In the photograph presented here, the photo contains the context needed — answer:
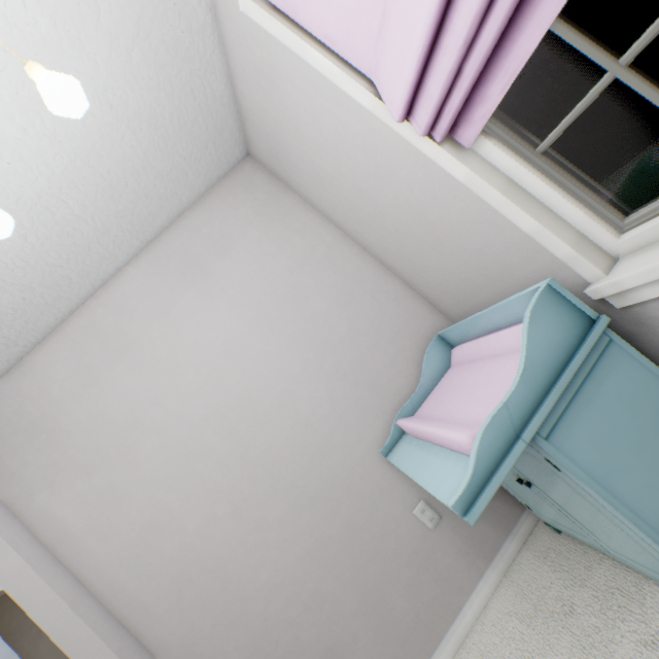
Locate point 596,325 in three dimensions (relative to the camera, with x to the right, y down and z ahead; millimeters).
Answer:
(737, -10, 909)

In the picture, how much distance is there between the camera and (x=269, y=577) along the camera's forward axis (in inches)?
60.9

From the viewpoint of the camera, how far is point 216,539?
1.56 m

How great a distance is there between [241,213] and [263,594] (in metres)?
1.95

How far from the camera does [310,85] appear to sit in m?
1.20

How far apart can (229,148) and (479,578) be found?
2.56 m

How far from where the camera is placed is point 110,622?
56.4 inches

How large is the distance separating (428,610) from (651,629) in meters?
0.85

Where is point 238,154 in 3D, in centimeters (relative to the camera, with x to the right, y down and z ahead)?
(-53, -101, 190)

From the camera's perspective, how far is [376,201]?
1469 mm

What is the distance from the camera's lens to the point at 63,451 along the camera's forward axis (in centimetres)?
159

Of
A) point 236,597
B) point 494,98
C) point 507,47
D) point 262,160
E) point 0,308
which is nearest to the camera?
point 507,47

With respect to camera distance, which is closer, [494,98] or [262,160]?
[494,98]

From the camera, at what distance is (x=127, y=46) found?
1.09m

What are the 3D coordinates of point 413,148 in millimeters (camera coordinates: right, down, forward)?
(281, -605, 1103)

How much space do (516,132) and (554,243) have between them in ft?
1.13

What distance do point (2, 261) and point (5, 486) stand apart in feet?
3.54

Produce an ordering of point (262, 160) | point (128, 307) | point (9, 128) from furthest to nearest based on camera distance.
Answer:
point (262, 160), point (128, 307), point (9, 128)

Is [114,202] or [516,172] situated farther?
[114,202]

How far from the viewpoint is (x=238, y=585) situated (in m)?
1.53

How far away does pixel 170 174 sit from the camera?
5.26 feet

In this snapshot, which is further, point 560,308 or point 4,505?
point 4,505

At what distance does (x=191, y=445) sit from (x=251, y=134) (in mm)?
1649
